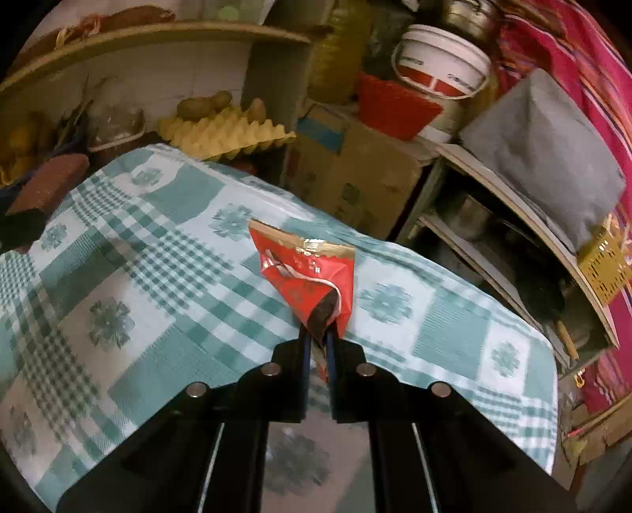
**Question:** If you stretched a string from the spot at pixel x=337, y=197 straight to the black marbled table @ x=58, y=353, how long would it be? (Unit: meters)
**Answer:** I don't see any black marbled table in this image.

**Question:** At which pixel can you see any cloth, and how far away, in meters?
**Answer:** x=138, y=276, 0.161 meters

